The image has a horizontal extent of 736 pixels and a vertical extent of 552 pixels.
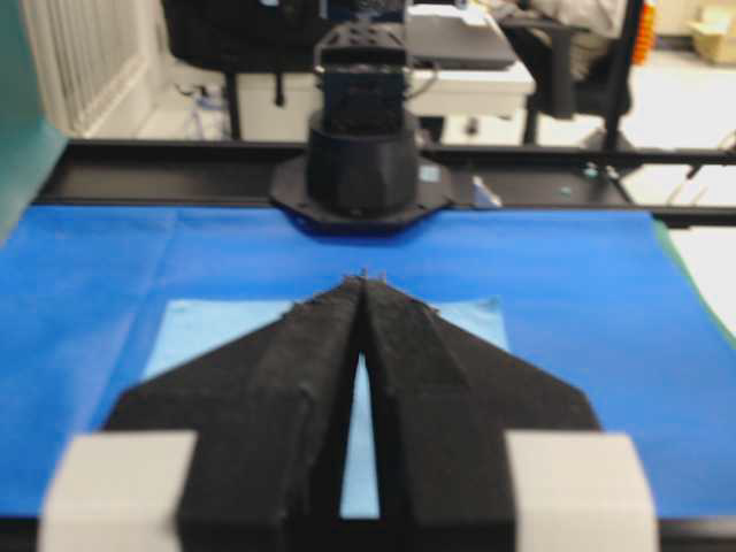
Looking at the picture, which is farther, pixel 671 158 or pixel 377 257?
pixel 671 158

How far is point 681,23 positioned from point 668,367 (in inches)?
167.65

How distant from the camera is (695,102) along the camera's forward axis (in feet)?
10.296

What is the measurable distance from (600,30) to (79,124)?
126.1 centimetres

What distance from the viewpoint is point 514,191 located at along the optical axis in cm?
87.7

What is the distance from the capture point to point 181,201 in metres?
0.850

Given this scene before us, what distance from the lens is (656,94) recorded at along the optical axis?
3.221m

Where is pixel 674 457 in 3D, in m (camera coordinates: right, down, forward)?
(0.040, 0.023, 0.091)

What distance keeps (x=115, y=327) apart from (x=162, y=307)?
0.014 m

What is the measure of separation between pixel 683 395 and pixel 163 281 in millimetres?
655

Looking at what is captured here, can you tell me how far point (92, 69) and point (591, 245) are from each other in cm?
143.4

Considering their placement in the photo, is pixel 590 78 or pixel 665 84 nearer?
pixel 590 78

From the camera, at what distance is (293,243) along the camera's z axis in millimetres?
775

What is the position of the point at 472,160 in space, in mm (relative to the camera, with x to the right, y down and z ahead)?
(152, -144, 953)

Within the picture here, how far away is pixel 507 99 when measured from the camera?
4.125ft

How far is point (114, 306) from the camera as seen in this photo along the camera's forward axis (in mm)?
669

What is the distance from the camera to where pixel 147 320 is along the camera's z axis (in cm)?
12.8

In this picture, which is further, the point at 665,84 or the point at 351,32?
the point at 665,84

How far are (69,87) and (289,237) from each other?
3.556ft

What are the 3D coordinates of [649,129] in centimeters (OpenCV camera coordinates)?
(115.1, -55.6, 285.6)

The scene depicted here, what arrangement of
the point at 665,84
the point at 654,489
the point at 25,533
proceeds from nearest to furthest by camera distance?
the point at 25,533 → the point at 654,489 → the point at 665,84

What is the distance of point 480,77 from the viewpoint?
49.14 inches

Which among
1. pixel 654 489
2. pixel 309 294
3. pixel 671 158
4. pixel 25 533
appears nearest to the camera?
pixel 25 533
